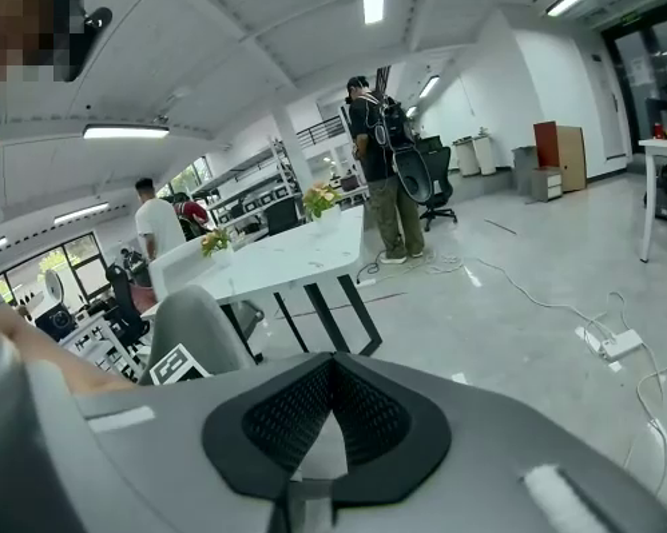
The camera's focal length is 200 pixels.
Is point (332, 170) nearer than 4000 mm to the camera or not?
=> no
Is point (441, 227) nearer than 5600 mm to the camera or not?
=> yes
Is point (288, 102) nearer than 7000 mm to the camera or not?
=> yes
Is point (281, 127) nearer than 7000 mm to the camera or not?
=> yes
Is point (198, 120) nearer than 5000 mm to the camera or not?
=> yes
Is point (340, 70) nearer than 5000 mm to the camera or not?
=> yes
